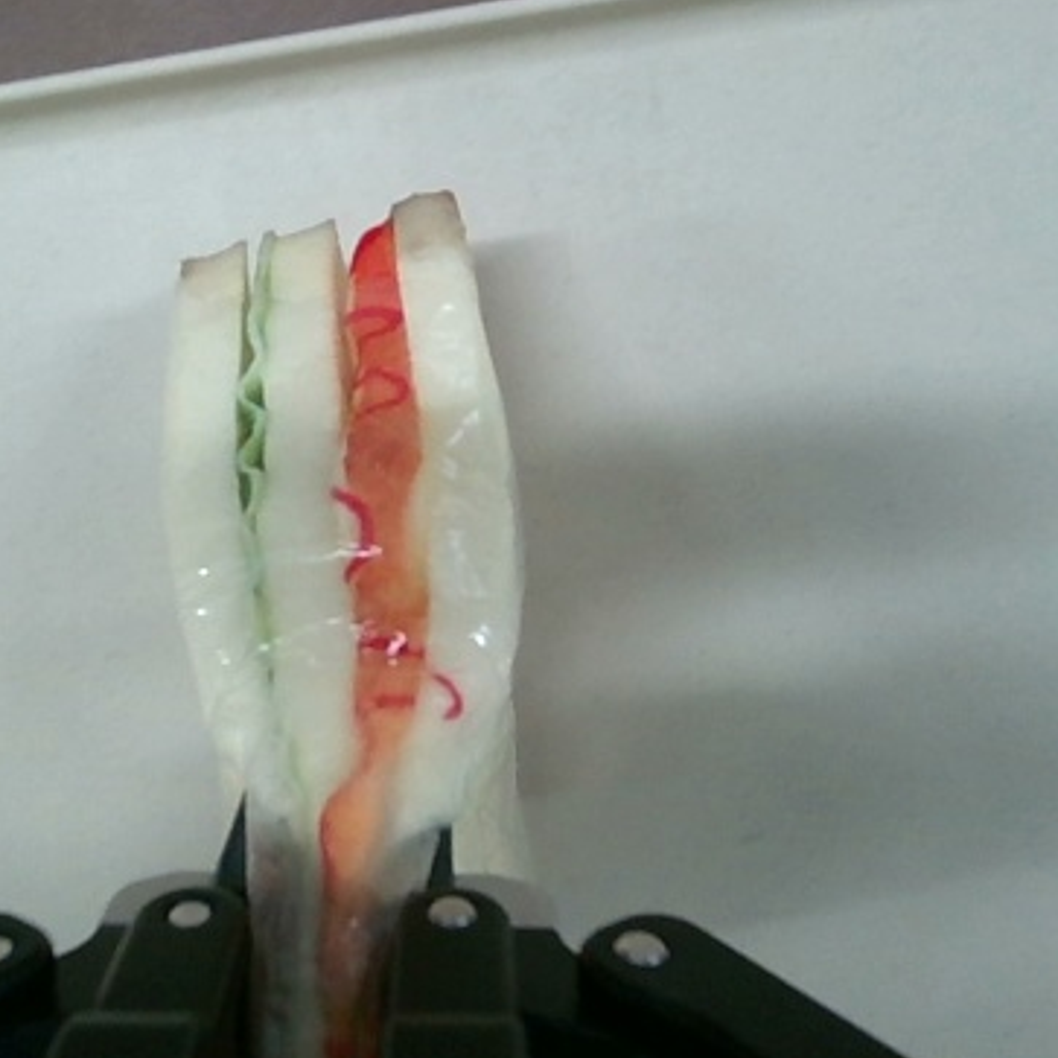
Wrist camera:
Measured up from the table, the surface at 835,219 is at 0.0 cm.
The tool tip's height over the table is 7.5 cm.
